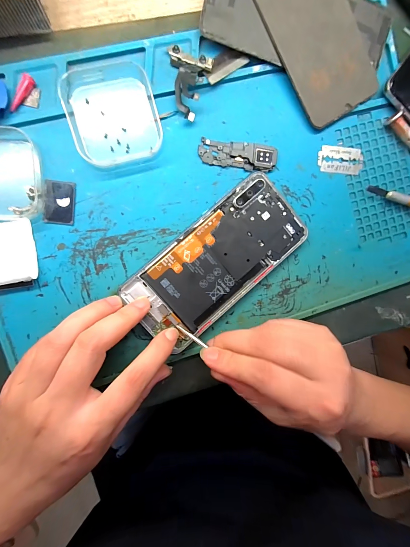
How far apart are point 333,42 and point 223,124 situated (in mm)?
108

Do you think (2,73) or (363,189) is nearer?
(2,73)

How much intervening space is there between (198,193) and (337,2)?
7.20 inches

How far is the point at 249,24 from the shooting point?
19.3 centimetres

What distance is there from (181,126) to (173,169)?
0.113 ft

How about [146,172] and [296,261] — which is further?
[296,261]

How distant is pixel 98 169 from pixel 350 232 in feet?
0.722

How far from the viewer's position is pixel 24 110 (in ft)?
0.606

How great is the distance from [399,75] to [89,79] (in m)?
0.251

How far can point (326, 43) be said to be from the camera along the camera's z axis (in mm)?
200

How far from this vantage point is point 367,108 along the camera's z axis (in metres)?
0.218

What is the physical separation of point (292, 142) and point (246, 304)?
0.471 feet

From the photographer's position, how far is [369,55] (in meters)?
0.210

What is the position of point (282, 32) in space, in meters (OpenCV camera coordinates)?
(0.060, -0.187, 0.196)

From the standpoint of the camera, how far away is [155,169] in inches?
7.96

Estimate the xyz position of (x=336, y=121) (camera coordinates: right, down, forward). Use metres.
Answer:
(0.113, -0.130, 0.216)

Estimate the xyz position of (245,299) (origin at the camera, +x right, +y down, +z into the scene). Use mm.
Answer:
(35, 23, 218)

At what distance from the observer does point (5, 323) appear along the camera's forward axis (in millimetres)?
193

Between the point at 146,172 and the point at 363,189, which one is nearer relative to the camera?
the point at 146,172

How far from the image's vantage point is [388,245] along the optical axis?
0.232 m

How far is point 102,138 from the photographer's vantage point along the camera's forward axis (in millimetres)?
192
